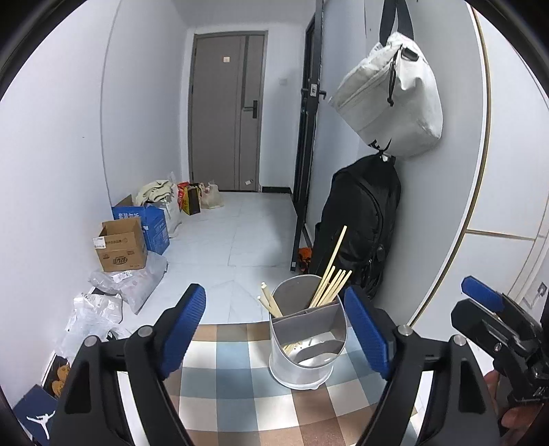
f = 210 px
<question>Pick the farther one: the spot at pixel (228,274) or the checked tablecloth at (240,394). Format: JSON</question>
<answer>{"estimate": "spot at pixel (228,274)"}</answer>
<question>Let me check the distance from the spot at pixel (228,274) to the checked tablecloth at (240,394). Measure in inches. Format: JSON</question>
<answer>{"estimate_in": 36.9}</answer>
<question>Give me the depth of the spot at pixel (136,307). Measure in inches. Format: JSON</question>
<answer>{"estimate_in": 32.4}</answer>
<question>Which is closest to the camera between the spot at pixel (235,222) and the spot at pixel (302,297)? Format: JSON</question>
<answer>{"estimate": "spot at pixel (302,297)"}</answer>
<question>Based on this photo, what's the distance between the spot at pixel (235,222) and the spot at pixel (211,278)? Measure in inches. Format: JSON</question>
<answer>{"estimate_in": 28.5}</answer>
<question>How far back from the lens is the spot at pixel (211,278)? Measure in inches. Format: JSON</question>
<answer>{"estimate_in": 45.0}</answer>
